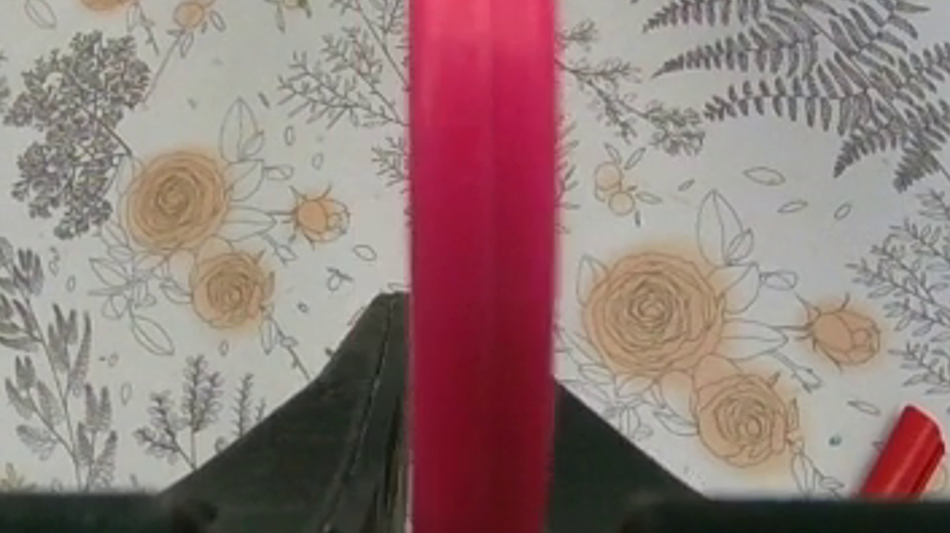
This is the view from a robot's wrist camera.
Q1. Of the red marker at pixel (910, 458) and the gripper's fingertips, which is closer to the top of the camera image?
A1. The gripper's fingertips are nearer the top of the camera image than the red marker at pixel (910, 458).

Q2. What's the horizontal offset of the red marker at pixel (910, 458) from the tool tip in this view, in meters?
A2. For the red marker at pixel (910, 458): 0.129 meters to the right.

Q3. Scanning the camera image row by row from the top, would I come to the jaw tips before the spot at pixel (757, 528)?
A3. Yes.

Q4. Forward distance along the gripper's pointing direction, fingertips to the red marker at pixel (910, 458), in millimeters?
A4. 47 millimeters.

